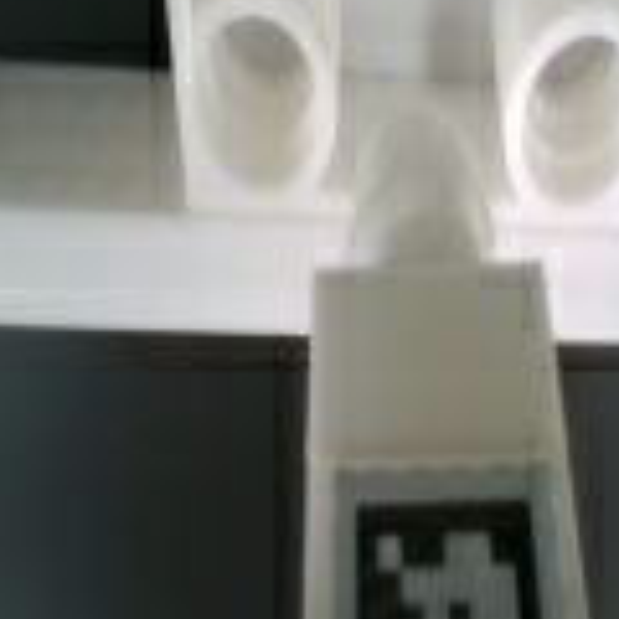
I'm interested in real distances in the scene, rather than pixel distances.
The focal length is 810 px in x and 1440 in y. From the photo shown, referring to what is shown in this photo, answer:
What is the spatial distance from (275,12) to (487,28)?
0.176ft

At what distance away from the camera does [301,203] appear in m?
0.176

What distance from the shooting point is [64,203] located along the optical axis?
0.187 metres

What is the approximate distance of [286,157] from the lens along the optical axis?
17.5cm

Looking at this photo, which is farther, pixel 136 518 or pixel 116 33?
pixel 136 518

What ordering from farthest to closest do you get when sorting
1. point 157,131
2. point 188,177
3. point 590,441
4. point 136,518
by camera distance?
point 136,518, point 590,441, point 157,131, point 188,177

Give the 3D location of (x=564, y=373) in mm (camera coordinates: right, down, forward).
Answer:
(75, 11, 234)

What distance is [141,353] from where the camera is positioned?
0.242 m

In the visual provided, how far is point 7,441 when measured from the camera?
259 millimetres

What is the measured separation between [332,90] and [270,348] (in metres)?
0.083

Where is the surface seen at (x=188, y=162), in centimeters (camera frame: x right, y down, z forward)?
(-2.5, -1.7, 17.3)

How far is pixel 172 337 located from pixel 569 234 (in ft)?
0.380

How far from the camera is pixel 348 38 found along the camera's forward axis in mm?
187

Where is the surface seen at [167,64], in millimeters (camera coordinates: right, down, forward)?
(-34, -33, 202)

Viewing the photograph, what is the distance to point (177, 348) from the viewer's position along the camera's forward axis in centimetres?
24.1

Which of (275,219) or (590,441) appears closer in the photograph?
(275,219)

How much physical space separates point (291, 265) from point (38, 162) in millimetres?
59

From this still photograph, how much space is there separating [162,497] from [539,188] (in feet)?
0.469

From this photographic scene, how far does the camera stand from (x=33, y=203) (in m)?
0.187

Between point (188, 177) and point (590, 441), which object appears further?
point (590, 441)

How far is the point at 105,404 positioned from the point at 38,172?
69 mm

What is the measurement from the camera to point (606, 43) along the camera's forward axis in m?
0.171

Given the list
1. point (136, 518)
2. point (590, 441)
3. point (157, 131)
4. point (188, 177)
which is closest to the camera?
point (188, 177)
